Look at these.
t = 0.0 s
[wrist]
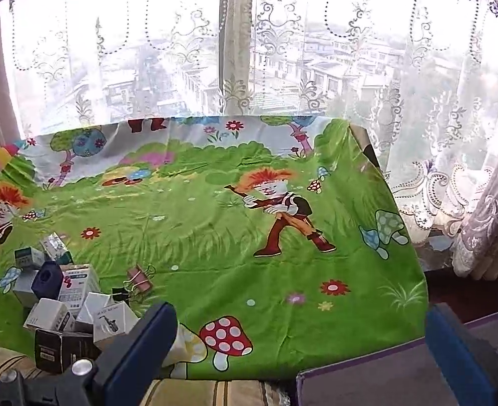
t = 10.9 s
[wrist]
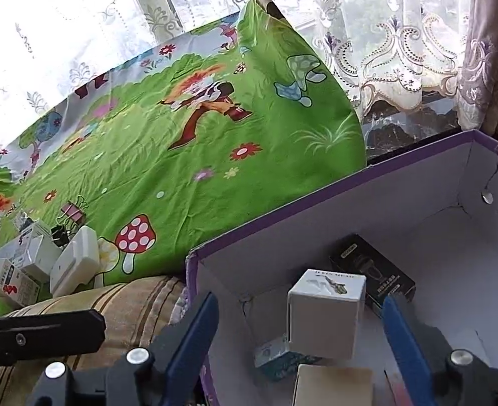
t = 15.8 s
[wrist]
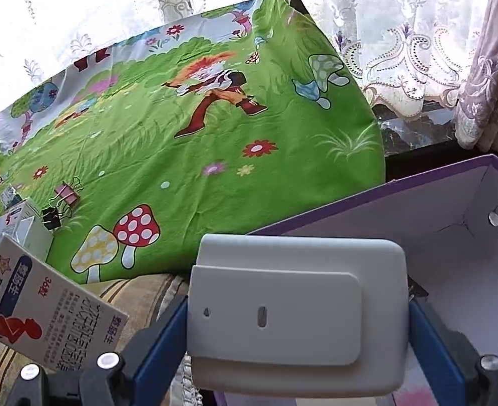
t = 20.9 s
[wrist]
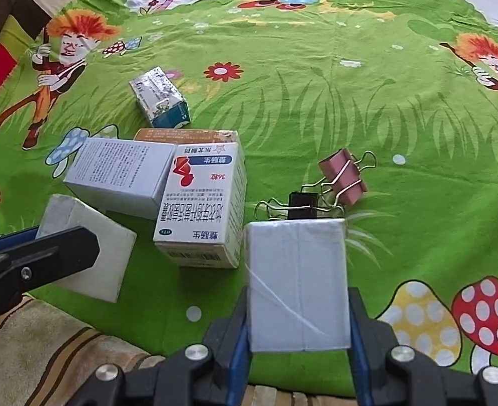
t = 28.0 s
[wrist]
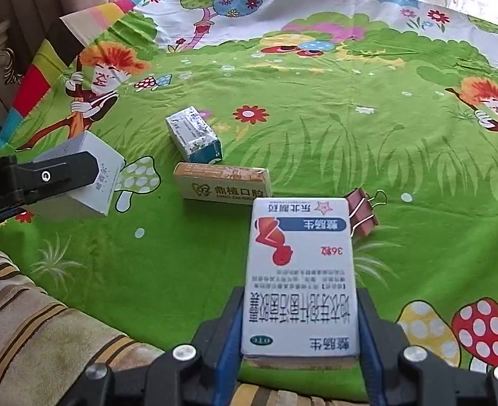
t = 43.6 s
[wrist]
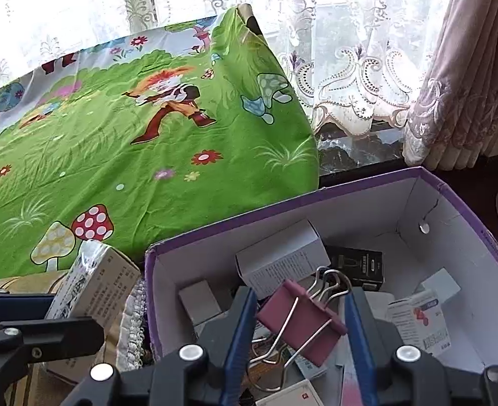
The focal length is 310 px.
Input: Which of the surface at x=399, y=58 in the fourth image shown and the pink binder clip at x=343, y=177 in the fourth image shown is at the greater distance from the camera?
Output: The surface at x=399, y=58 in the fourth image shown
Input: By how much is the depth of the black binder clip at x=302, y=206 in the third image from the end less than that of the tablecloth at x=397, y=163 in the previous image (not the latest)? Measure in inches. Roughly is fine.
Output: 3 in
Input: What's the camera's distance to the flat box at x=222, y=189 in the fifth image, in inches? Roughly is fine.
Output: 10 in
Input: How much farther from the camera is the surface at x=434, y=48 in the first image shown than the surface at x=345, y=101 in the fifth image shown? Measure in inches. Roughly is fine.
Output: 13 in
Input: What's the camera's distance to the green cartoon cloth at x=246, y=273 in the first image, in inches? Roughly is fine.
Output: 16 in
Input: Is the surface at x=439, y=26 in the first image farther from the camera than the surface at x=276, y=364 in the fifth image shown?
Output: Yes
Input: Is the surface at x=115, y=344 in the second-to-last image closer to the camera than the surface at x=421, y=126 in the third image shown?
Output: Yes
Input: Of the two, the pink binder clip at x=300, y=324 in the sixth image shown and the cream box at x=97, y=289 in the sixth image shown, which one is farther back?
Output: The cream box
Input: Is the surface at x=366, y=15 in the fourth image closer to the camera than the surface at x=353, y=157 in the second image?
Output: No
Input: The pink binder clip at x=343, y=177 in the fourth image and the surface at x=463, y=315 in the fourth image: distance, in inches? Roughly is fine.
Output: 5 in
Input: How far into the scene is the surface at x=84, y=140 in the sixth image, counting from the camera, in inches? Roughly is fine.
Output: 17 in
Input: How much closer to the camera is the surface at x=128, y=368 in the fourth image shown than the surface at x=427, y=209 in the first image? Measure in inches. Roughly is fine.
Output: 32 in
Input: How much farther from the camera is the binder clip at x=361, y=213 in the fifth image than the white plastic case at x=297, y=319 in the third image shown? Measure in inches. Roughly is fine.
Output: 4 in
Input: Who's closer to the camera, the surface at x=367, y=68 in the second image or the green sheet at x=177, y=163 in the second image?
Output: The green sheet at x=177, y=163 in the second image
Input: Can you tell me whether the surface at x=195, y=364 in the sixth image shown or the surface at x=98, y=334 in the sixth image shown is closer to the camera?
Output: The surface at x=195, y=364 in the sixth image shown
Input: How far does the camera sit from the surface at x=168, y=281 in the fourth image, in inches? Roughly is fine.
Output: 7 in
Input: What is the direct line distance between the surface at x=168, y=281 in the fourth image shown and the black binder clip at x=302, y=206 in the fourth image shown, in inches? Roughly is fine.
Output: 4 in
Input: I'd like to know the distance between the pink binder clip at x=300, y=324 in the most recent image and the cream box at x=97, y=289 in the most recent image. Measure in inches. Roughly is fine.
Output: 4 in
